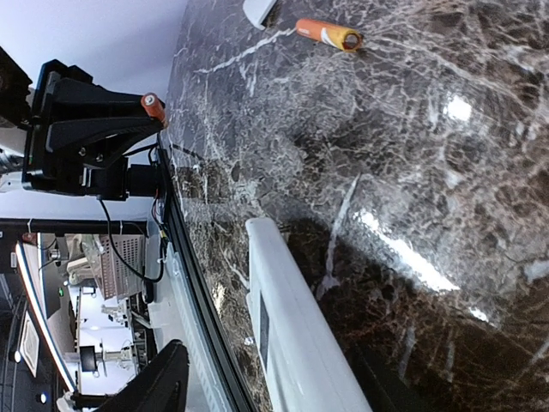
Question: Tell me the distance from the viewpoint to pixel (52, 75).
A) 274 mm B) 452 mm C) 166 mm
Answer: C

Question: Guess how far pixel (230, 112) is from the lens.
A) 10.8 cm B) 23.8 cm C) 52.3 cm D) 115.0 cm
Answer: B

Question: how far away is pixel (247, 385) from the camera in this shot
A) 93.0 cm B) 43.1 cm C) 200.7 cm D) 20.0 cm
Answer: D

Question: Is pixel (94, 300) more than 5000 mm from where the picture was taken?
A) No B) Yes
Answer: A

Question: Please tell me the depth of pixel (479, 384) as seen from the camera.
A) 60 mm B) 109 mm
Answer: A

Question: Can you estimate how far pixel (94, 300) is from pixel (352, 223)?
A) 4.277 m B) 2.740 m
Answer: A

